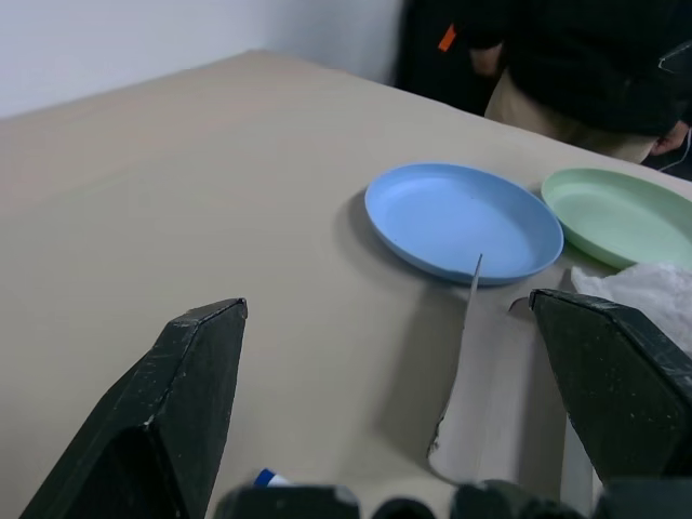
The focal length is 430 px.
Q: Let me know whether point (602, 409) is farther from the camera than 200 millimetres.
1. Yes
2. No
A: 2.
Q: depth from camera for point (227, 289)
1. 325 millimetres
2. 468 millimetres
A: 1.
Q: Measure point (328, 226) to point (227, 289), straight line.
1. 35 millimetres
2. 113 millimetres
3. 63 millimetres
A: 2.
Q: How far away from the viewer does point (356, 218) sit?
1. 406 millimetres
2. 621 millimetres
3. 173 millimetres
4. 265 millimetres
A: 1.
